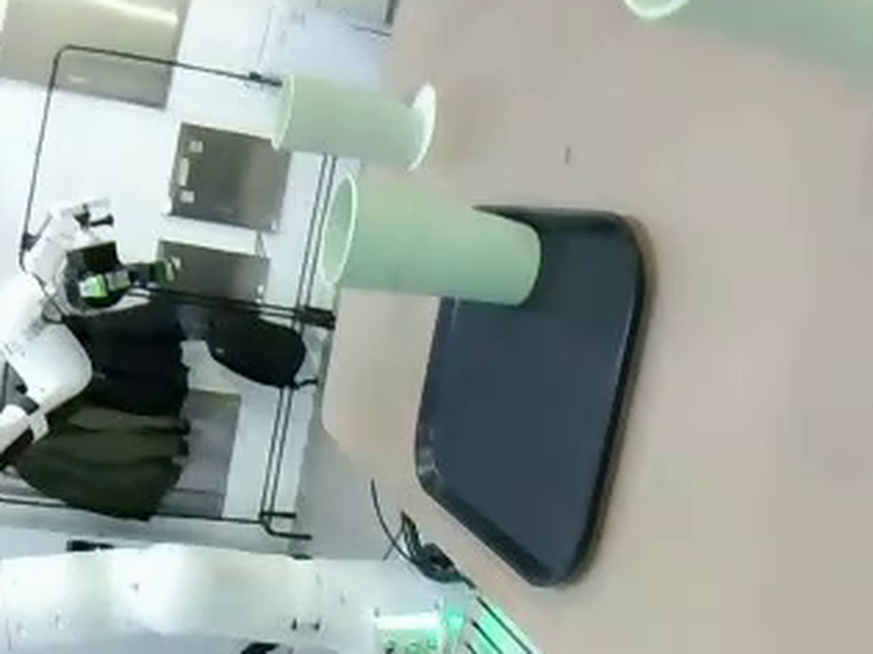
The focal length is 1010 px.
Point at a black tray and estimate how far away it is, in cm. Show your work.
Position in the image: (539, 394)
Endpoints: (494, 552), (562, 212)
Span in pixels = √((562 - 494)² + (552 - 212)²) = 347 px
True span ≈ 26.7 cm
Depth = focal length · true span / span in pixels = 1010 · 26.7 / 347 = 77.7 cm
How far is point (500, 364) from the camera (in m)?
0.833
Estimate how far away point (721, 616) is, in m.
0.526
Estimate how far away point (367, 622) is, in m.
1.180
